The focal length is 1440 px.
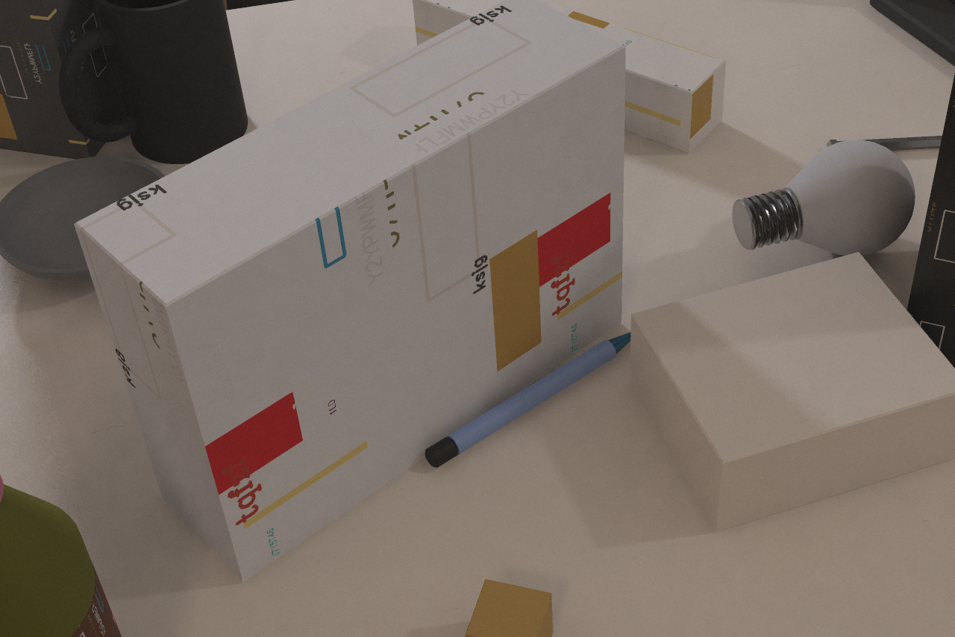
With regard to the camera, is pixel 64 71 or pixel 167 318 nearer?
pixel 167 318

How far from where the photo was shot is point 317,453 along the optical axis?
1.904 feet

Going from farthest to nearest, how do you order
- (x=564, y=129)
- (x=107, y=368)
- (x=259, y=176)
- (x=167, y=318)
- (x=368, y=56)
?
(x=368, y=56) > (x=107, y=368) > (x=564, y=129) > (x=259, y=176) > (x=167, y=318)

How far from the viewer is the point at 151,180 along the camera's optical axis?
2.494 feet

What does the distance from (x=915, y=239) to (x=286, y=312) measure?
351 mm

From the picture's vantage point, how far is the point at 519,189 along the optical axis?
1.912 ft

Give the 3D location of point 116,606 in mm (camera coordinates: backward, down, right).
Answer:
(-586, 118, -147)

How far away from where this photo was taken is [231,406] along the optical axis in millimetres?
531

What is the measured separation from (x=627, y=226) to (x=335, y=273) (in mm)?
248

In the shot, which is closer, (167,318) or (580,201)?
(167,318)

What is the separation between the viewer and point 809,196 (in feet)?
2.243

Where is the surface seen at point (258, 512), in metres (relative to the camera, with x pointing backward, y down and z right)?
(-0.574, 0.077, -0.087)

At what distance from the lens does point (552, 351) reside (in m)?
0.660

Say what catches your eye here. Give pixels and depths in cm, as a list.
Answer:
- bulb (834, 203): 67.9 cm
- pen (524, 400): 64.4 cm

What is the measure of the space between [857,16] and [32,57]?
18.98 inches

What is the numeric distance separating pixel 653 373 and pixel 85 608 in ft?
0.871

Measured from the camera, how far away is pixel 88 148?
803mm

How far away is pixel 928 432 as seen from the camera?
23.49 inches
